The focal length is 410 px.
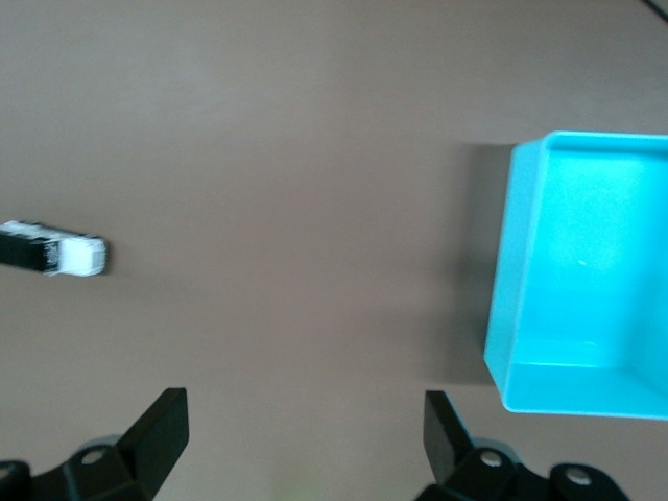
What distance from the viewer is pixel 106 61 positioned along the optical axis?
462mm

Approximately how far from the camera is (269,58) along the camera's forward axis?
456 millimetres

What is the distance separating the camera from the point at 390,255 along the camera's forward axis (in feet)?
1.650

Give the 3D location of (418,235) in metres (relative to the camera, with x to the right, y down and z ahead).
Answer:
(0.100, -0.021, 0.497)

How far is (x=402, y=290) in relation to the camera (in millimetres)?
513

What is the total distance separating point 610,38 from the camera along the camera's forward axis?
1.461 feet

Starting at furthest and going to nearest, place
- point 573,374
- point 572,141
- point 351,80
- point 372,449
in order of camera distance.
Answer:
point 372,449, point 573,374, point 351,80, point 572,141

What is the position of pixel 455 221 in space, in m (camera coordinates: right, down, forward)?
(0.145, -0.037, 0.492)

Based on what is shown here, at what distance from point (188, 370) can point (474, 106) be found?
1.621ft

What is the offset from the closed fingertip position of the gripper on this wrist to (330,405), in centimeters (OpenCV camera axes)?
(0.2, 15.1, 38.9)

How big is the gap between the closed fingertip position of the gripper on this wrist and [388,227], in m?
0.351

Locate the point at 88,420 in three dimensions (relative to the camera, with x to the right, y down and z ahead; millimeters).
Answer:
(-356, 241, 573)

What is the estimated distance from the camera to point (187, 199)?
0.495 m

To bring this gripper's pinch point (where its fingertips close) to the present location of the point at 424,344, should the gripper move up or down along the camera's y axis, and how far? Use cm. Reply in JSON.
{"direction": "down", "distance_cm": 6.2}

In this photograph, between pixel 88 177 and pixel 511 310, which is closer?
pixel 511 310

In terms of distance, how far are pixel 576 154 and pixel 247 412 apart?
0.531 meters

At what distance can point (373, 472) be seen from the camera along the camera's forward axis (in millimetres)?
576

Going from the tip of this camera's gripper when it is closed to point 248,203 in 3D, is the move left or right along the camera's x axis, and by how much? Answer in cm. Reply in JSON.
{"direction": "left", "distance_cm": 9.6}

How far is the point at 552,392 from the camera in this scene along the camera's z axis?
0.472 m

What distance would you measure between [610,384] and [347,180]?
41.2 cm

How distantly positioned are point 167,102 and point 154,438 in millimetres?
441

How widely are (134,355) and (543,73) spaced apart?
2.039 ft

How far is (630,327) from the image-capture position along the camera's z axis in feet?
1.711

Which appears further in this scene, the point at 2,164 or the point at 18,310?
the point at 18,310

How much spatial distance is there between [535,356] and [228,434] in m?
0.434

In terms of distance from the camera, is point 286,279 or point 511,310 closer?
point 511,310

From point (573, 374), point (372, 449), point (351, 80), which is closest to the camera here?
point (351, 80)
